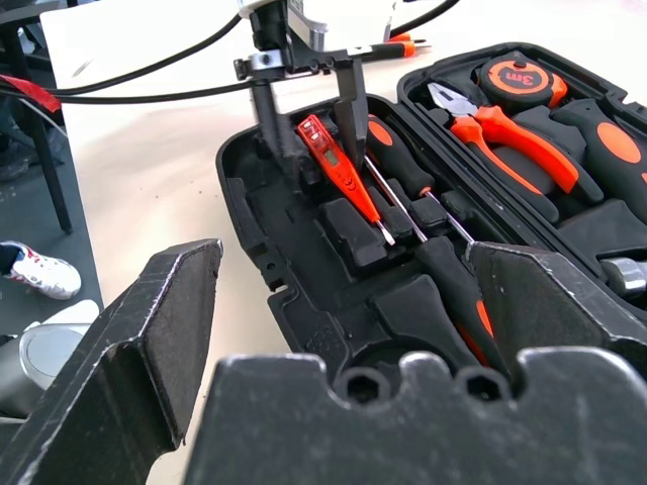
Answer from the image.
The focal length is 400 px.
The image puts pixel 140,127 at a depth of 35.7 cm.
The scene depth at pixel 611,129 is 26.8 cm.
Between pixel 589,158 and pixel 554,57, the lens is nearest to pixel 589,158.
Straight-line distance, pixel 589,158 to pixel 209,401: 29.6 cm.
